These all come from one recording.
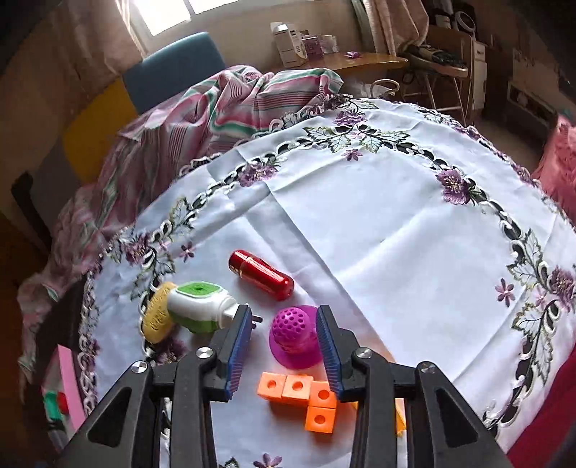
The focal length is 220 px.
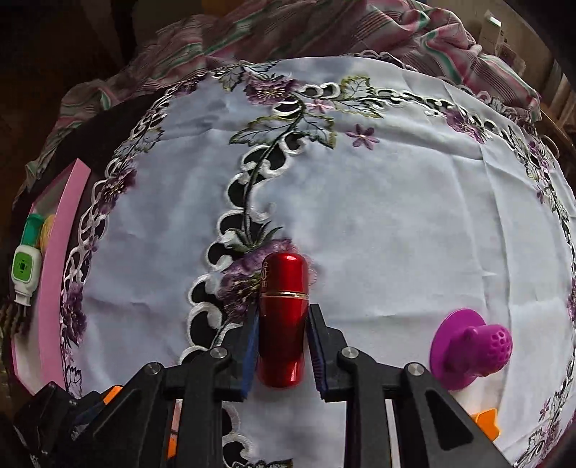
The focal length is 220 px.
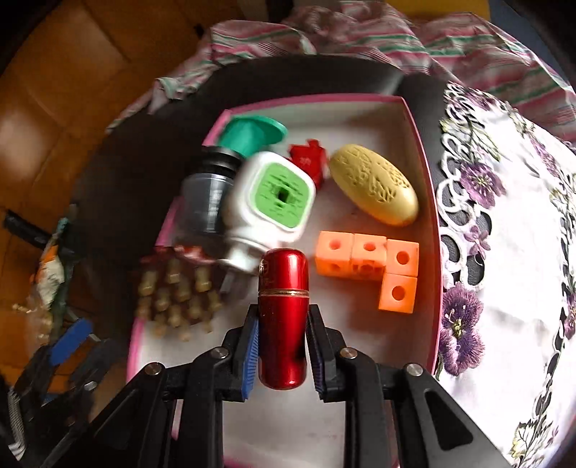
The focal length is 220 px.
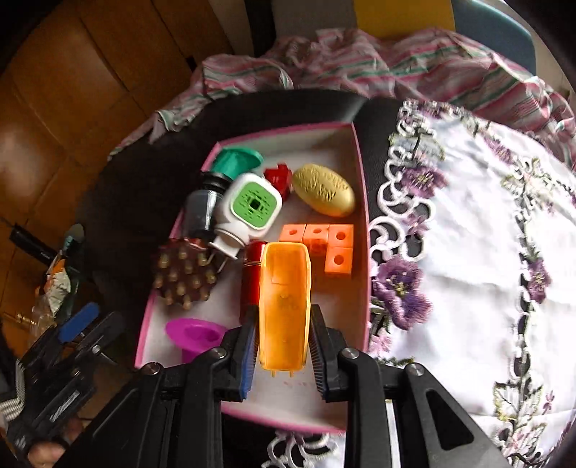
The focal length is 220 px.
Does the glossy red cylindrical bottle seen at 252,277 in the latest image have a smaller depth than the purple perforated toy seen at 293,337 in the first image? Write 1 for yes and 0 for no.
0
